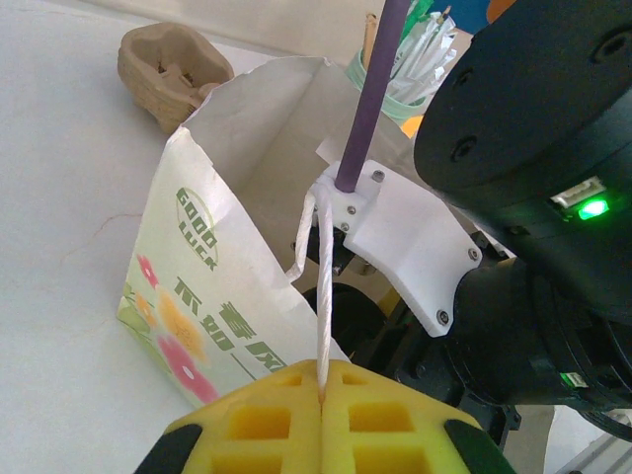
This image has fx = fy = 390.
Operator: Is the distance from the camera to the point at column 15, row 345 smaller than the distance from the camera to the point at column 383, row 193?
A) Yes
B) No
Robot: B) No
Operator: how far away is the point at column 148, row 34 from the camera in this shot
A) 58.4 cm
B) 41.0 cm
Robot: B) 41.0 cm
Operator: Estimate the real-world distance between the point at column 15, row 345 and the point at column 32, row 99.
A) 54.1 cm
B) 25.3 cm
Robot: B) 25.3 cm
